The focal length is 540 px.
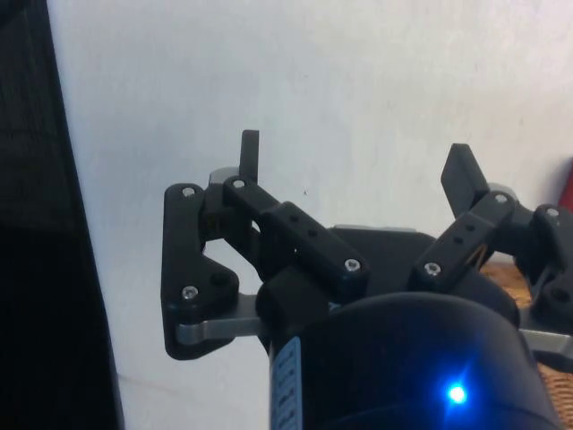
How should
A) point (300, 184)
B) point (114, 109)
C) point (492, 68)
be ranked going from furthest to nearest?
point (300, 184), point (114, 109), point (492, 68)

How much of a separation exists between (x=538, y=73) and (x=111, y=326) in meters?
0.442

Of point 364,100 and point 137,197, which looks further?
point 137,197

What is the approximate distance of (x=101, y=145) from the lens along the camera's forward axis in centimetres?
41.9

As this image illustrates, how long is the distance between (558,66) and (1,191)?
0.430 m

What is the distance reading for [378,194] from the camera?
0.441m

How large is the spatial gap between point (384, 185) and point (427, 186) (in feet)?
0.112

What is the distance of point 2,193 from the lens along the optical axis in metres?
0.449

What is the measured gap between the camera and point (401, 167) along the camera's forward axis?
42.3cm

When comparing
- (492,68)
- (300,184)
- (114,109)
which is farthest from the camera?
(300,184)

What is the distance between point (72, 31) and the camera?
1.194ft

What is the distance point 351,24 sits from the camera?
0.355 meters

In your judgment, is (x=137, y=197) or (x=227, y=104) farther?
(x=137, y=197)

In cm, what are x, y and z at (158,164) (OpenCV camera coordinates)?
(-10.2, -4.7, 42.7)

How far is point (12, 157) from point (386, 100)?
28.8cm

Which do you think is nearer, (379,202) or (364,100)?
(364,100)

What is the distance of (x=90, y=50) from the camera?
14.62 inches

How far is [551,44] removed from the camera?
361 millimetres

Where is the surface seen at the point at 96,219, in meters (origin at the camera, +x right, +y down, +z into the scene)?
(-0.164, -0.004, 0.466)

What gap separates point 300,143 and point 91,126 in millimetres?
156

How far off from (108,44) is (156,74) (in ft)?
0.116

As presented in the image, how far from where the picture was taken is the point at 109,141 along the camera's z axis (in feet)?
1.365

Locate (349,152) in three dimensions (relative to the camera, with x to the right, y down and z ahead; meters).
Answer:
(0.047, -0.055, 0.416)
